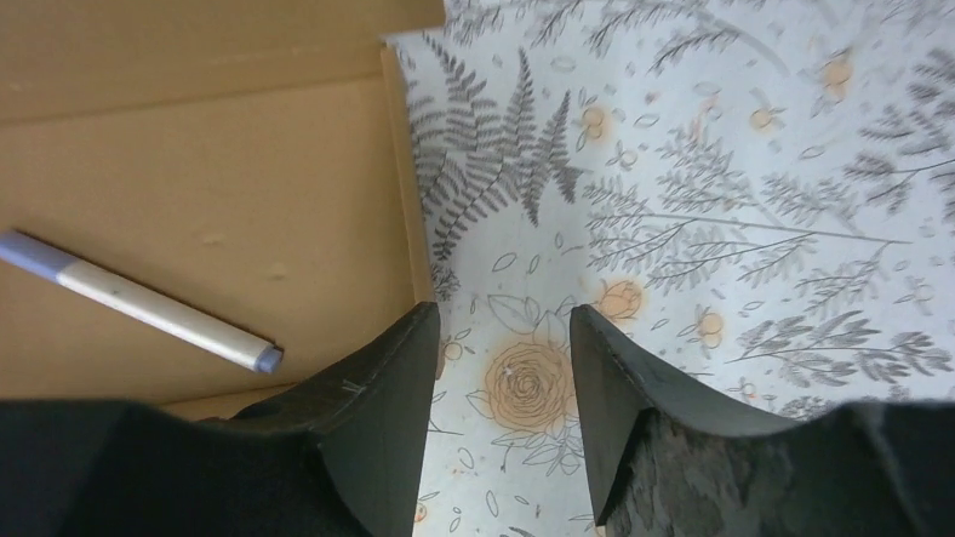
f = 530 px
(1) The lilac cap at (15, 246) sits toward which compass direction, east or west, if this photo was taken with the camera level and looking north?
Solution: West
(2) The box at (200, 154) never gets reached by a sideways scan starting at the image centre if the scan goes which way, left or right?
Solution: Right
